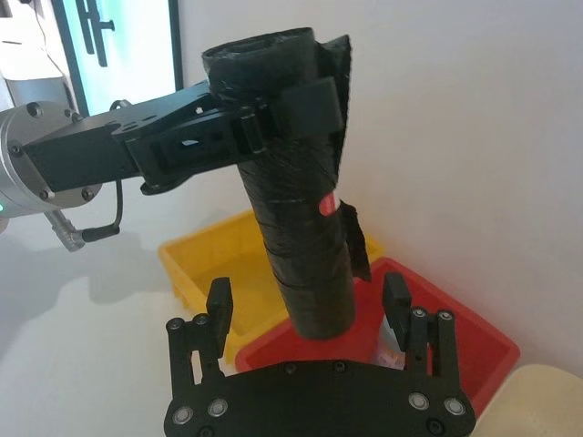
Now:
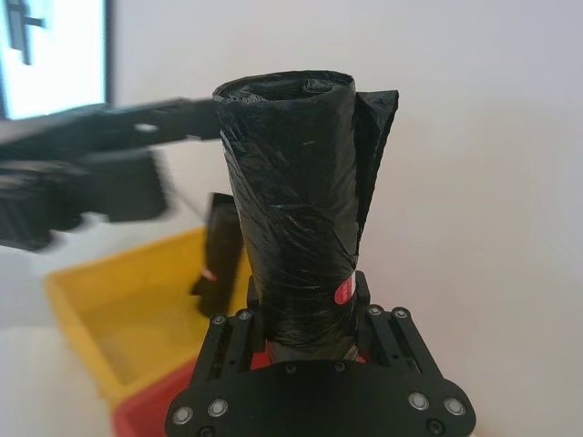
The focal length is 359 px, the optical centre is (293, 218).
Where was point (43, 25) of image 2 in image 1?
[114, 27]
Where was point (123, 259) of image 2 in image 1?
[219, 230]
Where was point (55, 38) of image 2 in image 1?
[126, 37]
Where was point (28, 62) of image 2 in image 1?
[105, 64]
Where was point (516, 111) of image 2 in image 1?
out of view
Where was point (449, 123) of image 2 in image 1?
[544, 59]
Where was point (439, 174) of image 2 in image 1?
[533, 116]
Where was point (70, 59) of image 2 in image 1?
[141, 55]
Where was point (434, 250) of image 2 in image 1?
[530, 197]
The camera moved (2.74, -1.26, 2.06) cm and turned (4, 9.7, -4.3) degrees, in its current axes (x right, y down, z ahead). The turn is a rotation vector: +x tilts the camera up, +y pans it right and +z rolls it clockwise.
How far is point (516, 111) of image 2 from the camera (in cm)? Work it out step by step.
Match in image 1: out of view, so can't triangulate
Estimated depth ≈ 28.3 cm
